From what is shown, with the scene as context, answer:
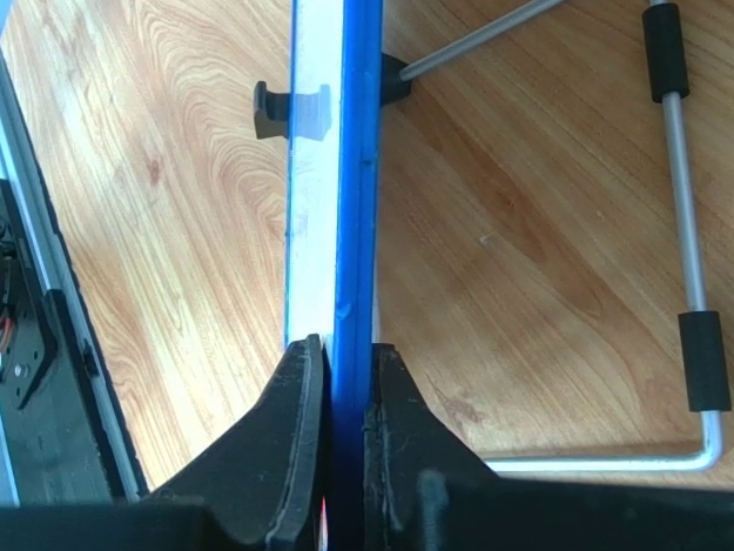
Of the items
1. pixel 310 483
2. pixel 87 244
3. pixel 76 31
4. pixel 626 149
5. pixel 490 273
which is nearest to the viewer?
pixel 310 483

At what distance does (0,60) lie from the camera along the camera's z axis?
709 mm

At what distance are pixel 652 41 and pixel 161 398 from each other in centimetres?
31.2

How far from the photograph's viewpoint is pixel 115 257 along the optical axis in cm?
47.6

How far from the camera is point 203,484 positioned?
83mm

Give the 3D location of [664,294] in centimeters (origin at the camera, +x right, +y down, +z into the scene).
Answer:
(8.5, 0.5, 21.8)

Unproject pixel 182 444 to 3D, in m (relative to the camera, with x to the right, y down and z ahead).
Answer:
(-0.098, 0.090, 0.399)

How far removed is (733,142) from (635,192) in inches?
1.17

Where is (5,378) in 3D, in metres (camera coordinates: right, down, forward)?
(-0.280, 0.080, 0.576)

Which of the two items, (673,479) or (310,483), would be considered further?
(673,479)

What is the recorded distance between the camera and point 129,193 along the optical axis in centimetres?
46.9

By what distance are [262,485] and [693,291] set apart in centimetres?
16.2

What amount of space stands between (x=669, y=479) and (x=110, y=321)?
360mm

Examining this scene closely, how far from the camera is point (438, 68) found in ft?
0.943

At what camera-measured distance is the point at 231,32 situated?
1.307ft

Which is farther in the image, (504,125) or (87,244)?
(87,244)

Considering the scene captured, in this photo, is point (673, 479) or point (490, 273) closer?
point (673, 479)

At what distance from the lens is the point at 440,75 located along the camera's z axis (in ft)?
0.942

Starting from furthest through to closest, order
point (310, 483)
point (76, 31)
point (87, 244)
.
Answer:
point (76, 31), point (87, 244), point (310, 483)

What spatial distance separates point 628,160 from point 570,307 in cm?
4.8

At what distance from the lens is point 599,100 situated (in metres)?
0.237

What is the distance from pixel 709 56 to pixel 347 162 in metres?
0.151

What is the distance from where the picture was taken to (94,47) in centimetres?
53.0
